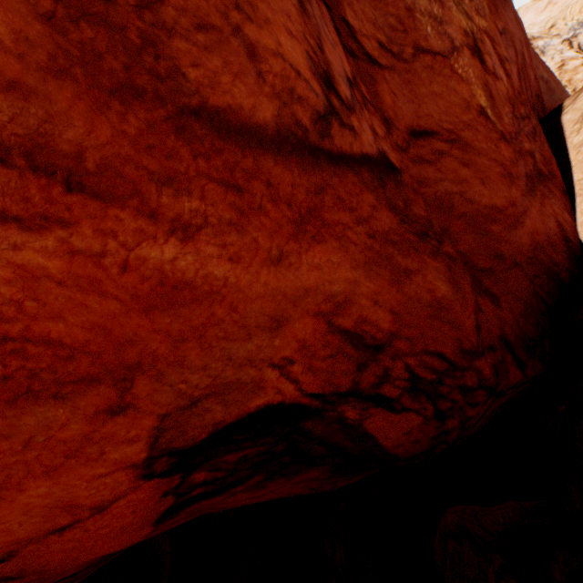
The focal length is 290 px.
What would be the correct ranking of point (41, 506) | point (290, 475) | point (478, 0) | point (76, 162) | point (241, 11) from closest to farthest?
1. point (76, 162)
2. point (241, 11)
3. point (41, 506)
4. point (290, 475)
5. point (478, 0)

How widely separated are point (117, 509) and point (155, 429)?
0.97 metres

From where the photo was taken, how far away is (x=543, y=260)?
12.1ft

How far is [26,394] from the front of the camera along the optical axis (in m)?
1.47

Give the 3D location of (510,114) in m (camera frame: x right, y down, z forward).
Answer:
(2.90, -2.34, 3.85)

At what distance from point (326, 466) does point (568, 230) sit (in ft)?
14.8

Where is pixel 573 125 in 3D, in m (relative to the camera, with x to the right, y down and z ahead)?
(4.28, -2.52, 4.43)

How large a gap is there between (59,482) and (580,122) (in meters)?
7.37

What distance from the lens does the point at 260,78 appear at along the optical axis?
1.60 m

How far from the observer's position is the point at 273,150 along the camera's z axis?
1751 mm

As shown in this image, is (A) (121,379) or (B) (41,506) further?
(B) (41,506)

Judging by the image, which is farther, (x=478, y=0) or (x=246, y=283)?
(x=478, y=0)

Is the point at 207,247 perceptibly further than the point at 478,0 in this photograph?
No

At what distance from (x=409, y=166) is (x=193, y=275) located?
260 cm

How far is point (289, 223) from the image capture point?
1.96 m

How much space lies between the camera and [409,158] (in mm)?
3068

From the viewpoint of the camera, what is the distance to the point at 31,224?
1140 millimetres

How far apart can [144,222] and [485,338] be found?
11.6 feet

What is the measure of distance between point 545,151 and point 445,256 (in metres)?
3.16

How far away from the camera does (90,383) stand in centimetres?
163

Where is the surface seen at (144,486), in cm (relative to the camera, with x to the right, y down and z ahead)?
(-123, 163, 243)

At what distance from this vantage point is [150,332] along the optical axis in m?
1.65

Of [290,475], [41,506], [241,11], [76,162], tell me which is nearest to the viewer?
[76,162]
